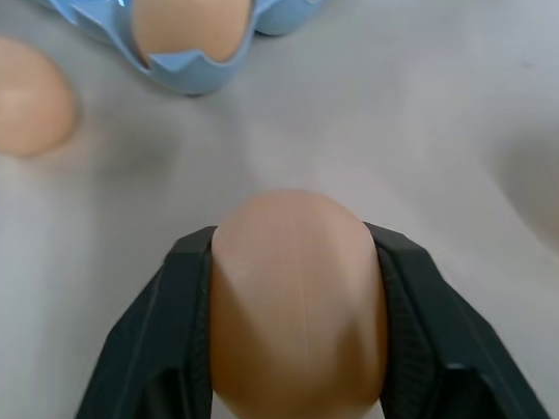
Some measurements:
Operator: how far away is pixel (75, 168) from the camera in this shot
[A] 331 millimeters
[B] 156 millimeters
Robot: B
Operator: Give the depth of pixel (132, 135) relative to the camera.
[A] 162 millimeters
[B] 319 millimeters
Robot: A
Operator: Taking depth into account, what's the distance between pixel (286, 8) and pixel (340, 272)?
[A] 222 millimeters
[B] 118 millimeters
[C] 63 millimeters
Robot: B
Operator: How far is pixel (286, 8) from where the picture was taken?
[A] 153 millimeters
[B] 78 millimeters
Robot: A
Operator: Does the camera see pixel (340, 272) at a greater distance than pixel (548, 271)?
[A] Yes
[B] No
Robot: B
